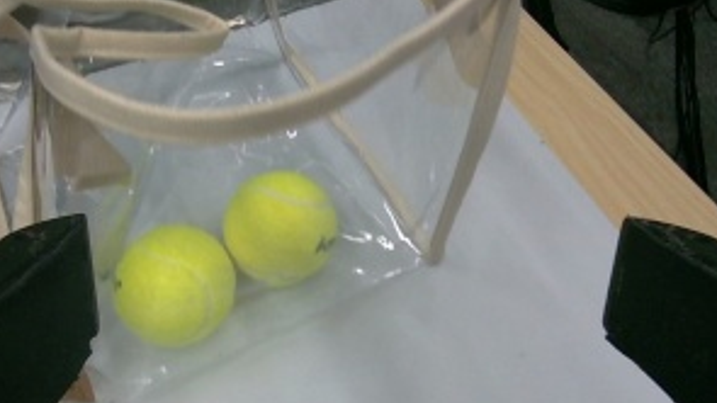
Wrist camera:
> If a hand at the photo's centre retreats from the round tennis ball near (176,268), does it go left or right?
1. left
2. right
2.
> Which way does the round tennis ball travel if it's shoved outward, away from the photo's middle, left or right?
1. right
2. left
2.
